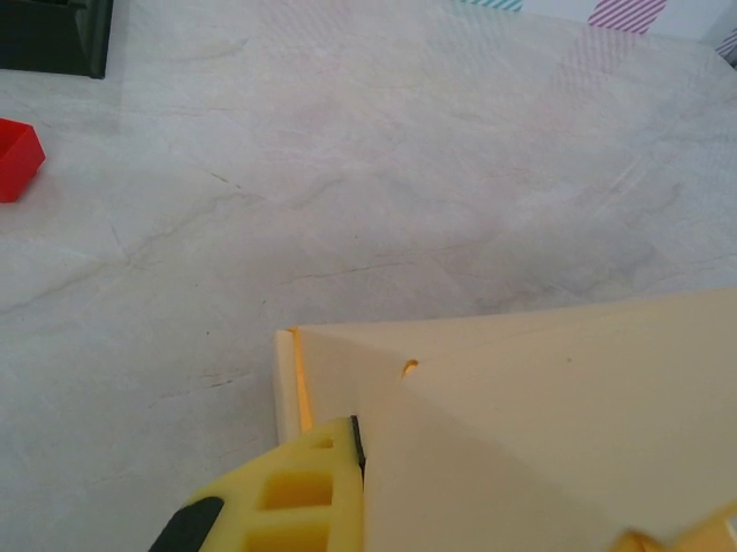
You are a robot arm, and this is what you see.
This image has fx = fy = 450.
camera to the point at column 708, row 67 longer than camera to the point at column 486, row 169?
Yes
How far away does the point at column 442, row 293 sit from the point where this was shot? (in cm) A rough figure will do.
24
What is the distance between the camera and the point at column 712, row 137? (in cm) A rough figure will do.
42
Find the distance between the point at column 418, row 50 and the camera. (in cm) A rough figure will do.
37
